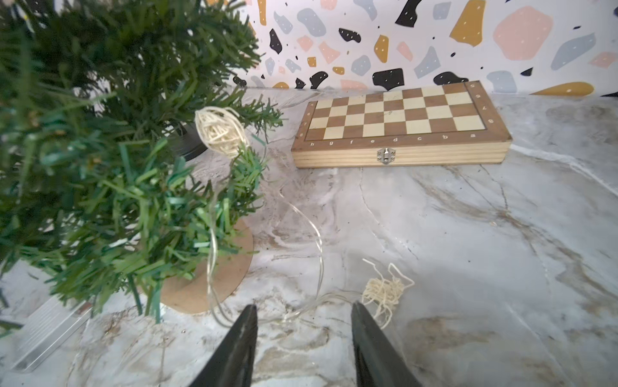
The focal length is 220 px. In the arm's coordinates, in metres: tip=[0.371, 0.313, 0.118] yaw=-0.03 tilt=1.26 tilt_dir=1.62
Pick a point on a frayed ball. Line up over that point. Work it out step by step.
Frayed ball: pixel (384, 292)
Where the gripper would land: (336, 362)
Gap right in the image ≈ 0.046 m
Gap up in the image ≈ 0.043 m
Image right, in the arm's axes = (cos(yaw), sin(yaw)) = (cos(-0.03), sin(-0.03)) = (1.000, -0.030)
Image up, in the arm's axes = (-sin(yaw), cos(yaw)) = (0.030, 1.000)
Move = gap right · image right + gap up · image up = 0.046 · (1.000, -0.030) + 0.043 · (0.030, 1.000) = (0.047, 0.042) m
Target = tip + move = (0.371, 0.313) + (0.047, 0.042) = (0.418, 0.355) m
Length of the move = √(0.047² + 0.042²) = 0.063 m
Lined up already (within 0.02 m)? 0.063 ≥ 0.02, so no
